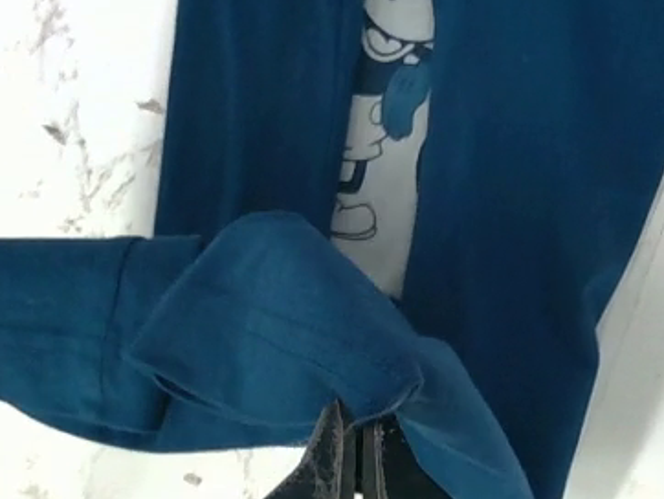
Question: Give me the range from the camera to the spot at pixel (199, 92). [cm] Number only.
Answer: 33.6

Question: Give me the range from the camera to the spot at pixel (562, 428). [cm] Number only.
Answer: 26.3

Question: Give me the range from the camera to the spot at pixel (4, 191). [cm] Number only.
Answer: 40.7

